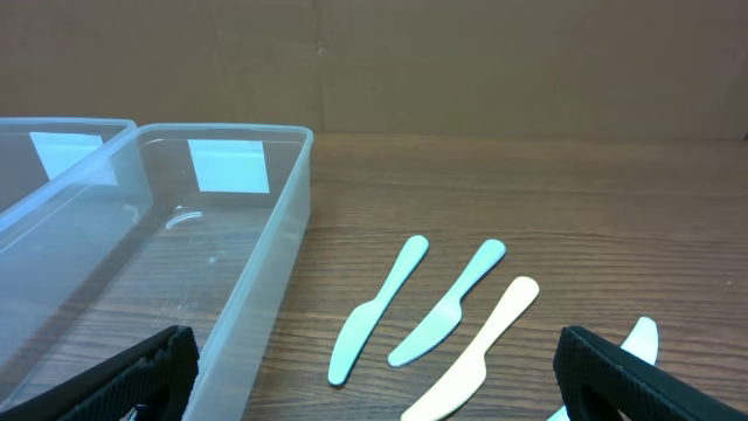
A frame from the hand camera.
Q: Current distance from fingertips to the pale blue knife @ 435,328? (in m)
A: 0.221 meters
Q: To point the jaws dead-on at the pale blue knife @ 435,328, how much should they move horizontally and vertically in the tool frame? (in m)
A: right by 0.050 meters / down by 0.140 meters
